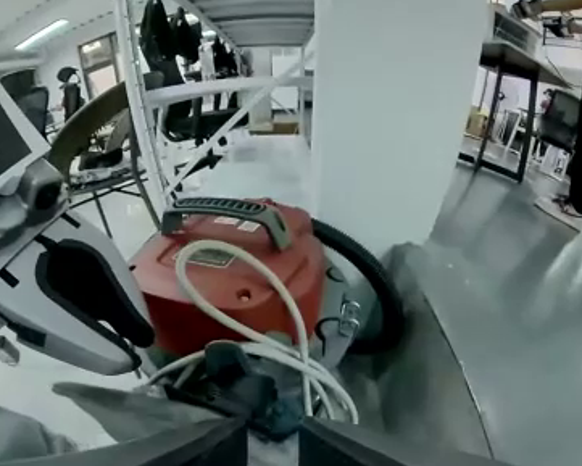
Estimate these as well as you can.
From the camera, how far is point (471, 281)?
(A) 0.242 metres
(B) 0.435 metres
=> (B)
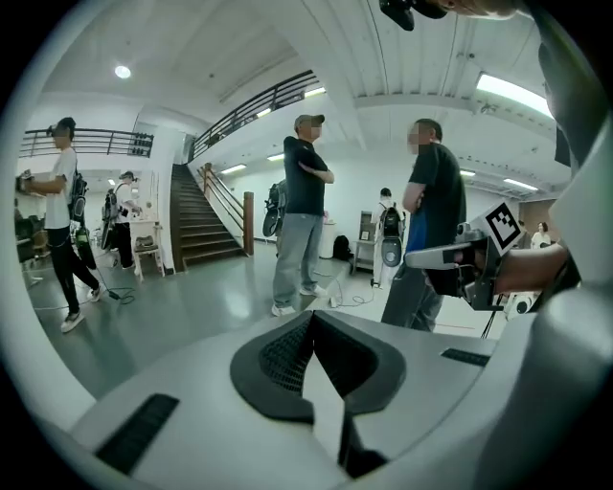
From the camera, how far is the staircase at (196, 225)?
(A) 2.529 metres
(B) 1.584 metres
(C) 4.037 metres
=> (A)
